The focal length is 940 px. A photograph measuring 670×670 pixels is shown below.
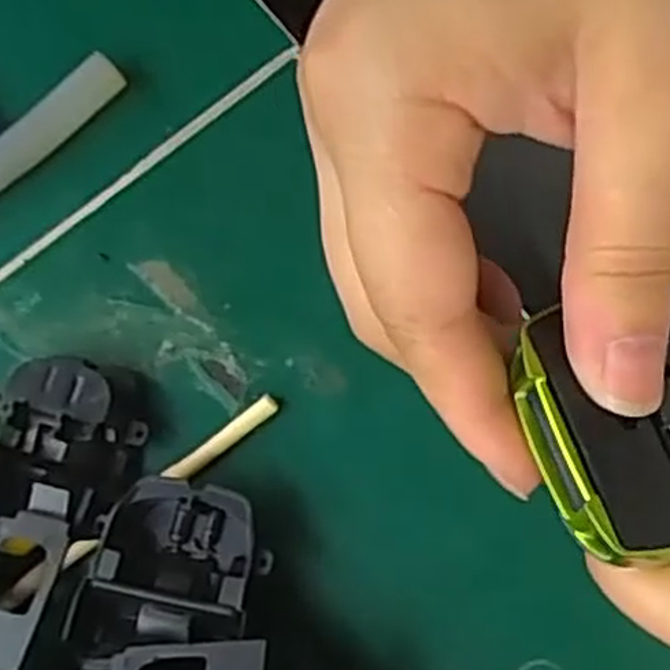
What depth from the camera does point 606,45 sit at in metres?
0.14

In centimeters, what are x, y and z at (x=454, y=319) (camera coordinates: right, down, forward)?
(2.1, -0.2, 16.2)

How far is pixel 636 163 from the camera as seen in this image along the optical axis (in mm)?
146

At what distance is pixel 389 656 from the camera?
9.43 inches

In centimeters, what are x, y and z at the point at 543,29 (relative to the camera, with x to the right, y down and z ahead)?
(3.1, -4.5, 14.1)

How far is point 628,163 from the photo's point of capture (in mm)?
146

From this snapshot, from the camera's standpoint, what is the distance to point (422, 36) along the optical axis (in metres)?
0.14

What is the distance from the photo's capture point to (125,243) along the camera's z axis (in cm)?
28.3

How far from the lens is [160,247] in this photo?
0.921ft

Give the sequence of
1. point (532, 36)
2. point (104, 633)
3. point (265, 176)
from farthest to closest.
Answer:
1. point (265, 176)
2. point (104, 633)
3. point (532, 36)

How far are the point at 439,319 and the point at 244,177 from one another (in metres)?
0.13

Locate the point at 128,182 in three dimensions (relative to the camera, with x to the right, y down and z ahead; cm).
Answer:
(-5.7, -4.2, 28.8)

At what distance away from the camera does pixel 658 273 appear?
0.15m

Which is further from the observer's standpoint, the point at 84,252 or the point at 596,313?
the point at 84,252

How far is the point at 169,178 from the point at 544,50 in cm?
16.2

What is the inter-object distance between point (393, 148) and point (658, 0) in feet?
0.15

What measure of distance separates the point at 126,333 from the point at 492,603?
126 millimetres

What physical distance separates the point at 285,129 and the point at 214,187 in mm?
26

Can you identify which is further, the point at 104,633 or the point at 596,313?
the point at 104,633

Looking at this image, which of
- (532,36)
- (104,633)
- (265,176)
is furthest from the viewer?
(265,176)

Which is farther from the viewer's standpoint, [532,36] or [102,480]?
[102,480]

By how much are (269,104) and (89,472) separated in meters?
0.11

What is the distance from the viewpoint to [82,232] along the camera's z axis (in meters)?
0.29
